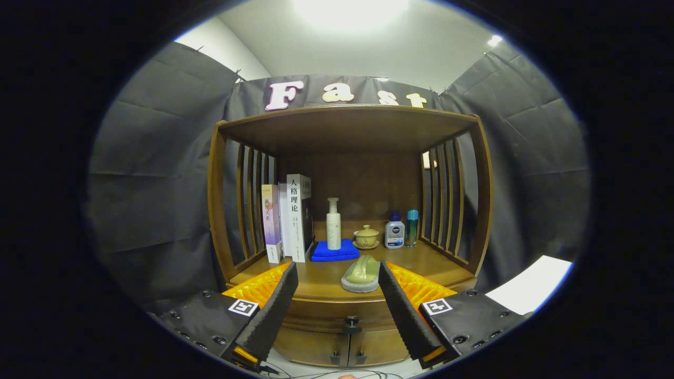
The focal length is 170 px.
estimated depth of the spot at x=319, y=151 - 22.2 inches
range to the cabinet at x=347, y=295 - 10.8 inches
